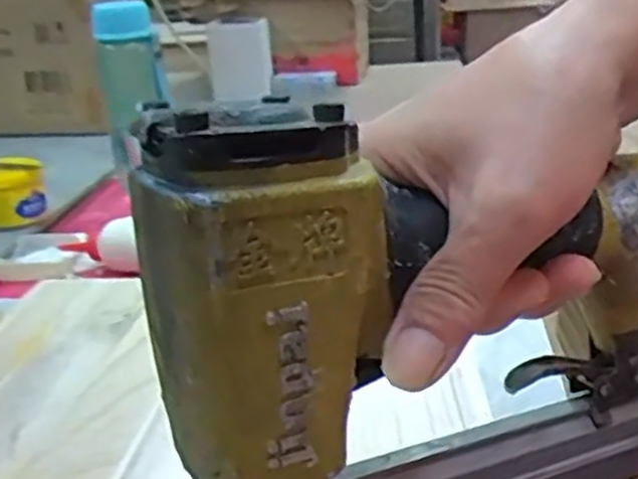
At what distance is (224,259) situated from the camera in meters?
0.175

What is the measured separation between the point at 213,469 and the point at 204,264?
2.24 inches

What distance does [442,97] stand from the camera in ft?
0.734

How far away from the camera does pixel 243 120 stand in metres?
1.475

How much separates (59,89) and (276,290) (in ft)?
3.646

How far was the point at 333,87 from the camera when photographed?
5.074ft

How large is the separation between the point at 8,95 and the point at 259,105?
48.0cm

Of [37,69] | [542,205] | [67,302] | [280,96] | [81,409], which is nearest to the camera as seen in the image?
[542,205]

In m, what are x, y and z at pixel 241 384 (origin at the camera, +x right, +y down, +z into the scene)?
(-0.019, 0.037, 0.186)

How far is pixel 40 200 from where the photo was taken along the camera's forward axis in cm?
83.0

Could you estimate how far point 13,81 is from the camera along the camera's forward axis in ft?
3.890

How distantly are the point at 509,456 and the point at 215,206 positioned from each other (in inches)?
6.16

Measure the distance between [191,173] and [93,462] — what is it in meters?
0.299

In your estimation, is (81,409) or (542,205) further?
(81,409)

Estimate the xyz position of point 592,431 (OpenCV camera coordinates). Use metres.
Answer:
(0.104, 0.073, 0.280)

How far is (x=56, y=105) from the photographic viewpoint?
119.8cm

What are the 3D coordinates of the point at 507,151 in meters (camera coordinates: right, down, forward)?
(0.053, -0.025, 0.206)

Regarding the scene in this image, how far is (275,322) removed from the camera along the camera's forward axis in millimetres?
184

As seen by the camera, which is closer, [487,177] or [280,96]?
[487,177]

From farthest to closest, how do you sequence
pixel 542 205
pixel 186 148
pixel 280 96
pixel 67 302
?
pixel 280 96
pixel 67 302
pixel 542 205
pixel 186 148

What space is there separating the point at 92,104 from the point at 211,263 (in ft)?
3.611

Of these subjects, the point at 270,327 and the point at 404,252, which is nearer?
the point at 270,327

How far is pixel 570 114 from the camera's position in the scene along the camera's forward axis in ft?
0.680
